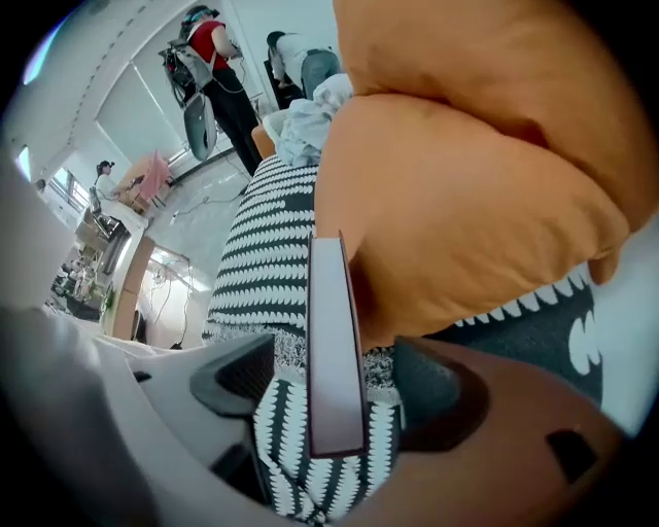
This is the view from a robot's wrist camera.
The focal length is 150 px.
Input: How far is the thin mauve-covered book from me, looking through this camera? Answer in a sentence. If something is missing from the image, reply "NOT_FOUND".
Output: I'd say 3.8 inches.
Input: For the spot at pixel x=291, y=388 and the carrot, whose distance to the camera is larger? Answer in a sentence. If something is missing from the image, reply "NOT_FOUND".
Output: NOT_FOUND
Input: Which is nearer to the camera, would you say: the spot at pixel x=303, y=169 or the spot at pixel x=415, y=284? Tell me briefly.
Output: The spot at pixel x=415, y=284, by the look of it.
